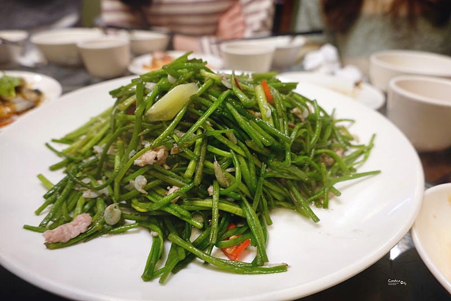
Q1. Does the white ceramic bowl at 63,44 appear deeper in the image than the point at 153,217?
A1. yes

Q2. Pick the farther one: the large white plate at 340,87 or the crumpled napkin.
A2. the crumpled napkin

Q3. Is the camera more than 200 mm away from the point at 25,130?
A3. yes

